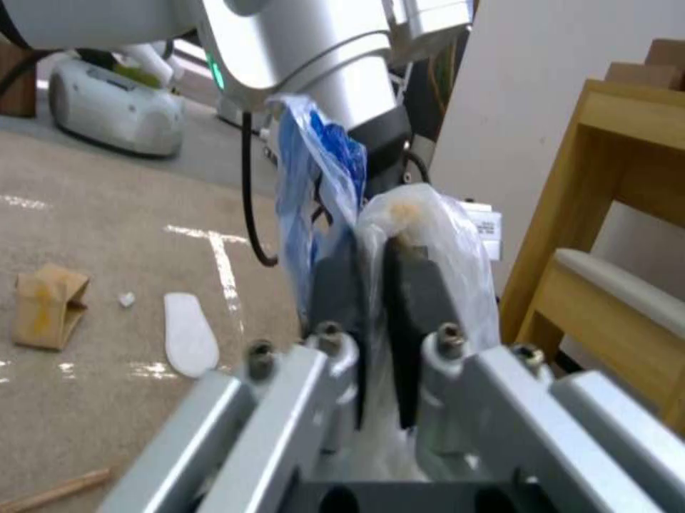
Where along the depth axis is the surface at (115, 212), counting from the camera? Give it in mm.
Approximately 1143 millimetres.
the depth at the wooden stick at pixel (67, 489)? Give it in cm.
Approximately 49.2 centimetres.
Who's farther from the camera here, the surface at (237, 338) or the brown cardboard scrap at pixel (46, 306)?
The surface at (237, 338).
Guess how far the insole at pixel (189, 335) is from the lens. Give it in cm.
Approximately 80.7 centimetres.
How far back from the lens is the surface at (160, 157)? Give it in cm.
Approximately 174.5 centimetres.
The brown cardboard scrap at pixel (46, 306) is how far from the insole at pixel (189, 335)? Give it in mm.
Approximately 265 millimetres.
